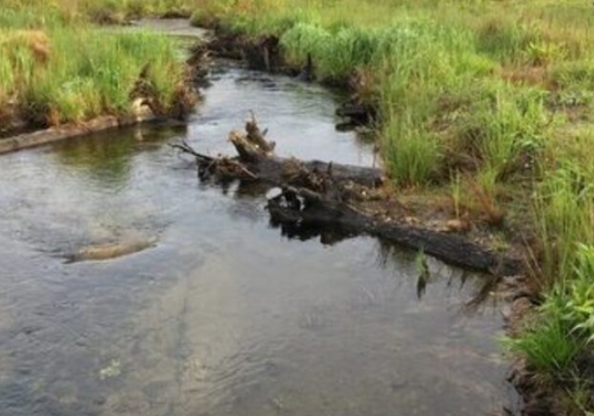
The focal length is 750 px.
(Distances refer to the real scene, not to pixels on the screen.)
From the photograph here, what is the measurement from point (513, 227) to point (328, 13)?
498 inches

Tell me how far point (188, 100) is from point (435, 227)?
672 cm

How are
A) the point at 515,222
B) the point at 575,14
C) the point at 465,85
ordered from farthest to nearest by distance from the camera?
the point at 575,14 → the point at 465,85 → the point at 515,222

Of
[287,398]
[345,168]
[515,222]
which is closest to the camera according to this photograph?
[287,398]

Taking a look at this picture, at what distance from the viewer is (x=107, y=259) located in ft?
21.8

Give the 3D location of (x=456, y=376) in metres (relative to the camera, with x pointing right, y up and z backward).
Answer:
(1.04, -1.11, -5.04)

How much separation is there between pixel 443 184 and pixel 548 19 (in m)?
9.92

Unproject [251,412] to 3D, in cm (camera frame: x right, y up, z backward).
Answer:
(-28, -125, -456)

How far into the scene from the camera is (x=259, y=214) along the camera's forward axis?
8.08 meters

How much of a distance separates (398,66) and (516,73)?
1844 millimetres

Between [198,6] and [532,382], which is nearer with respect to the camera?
[532,382]

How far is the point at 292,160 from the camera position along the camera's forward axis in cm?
803

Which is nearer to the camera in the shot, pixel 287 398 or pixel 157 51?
pixel 287 398

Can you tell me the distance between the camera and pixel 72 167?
956 centimetres

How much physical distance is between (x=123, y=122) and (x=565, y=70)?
6.84 meters

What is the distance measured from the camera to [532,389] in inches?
190

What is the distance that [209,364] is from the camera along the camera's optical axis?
16.6ft

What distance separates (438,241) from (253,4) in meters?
15.3

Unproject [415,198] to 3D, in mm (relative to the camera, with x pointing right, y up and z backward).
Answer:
(1190, 93, -7733)

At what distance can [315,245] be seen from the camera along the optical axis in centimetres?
731

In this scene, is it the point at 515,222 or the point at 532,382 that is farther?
the point at 515,222

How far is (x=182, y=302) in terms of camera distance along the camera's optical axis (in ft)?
19.5

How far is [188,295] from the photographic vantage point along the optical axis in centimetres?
606
